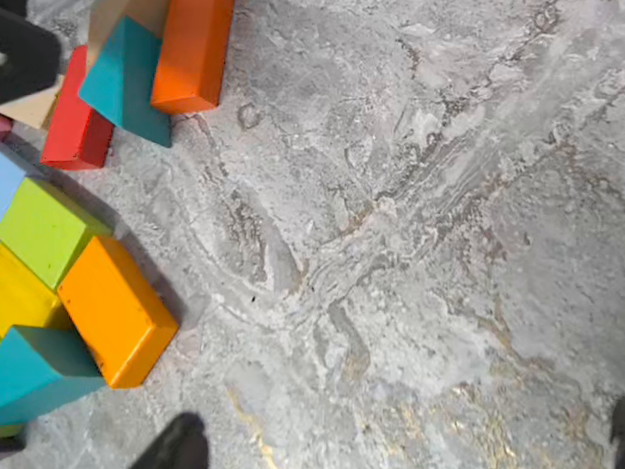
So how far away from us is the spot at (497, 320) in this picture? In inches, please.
approx. 7.6 inches
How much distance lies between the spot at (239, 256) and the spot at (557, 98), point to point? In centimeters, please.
approx. 13.9 centimeters
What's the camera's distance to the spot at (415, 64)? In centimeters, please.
approx. 22.9 centimeters
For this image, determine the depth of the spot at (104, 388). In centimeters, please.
approx. 28.5 centimeters
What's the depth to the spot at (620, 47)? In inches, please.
approx. 7.3 inches
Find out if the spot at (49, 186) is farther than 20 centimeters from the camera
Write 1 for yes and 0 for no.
1
